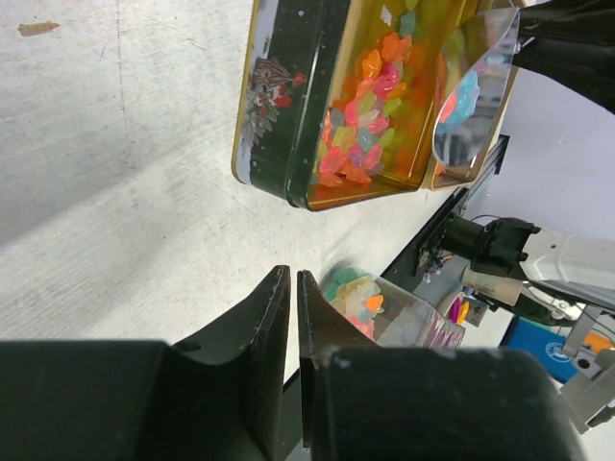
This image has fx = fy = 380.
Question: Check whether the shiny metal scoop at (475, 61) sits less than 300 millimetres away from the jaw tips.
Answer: Yep

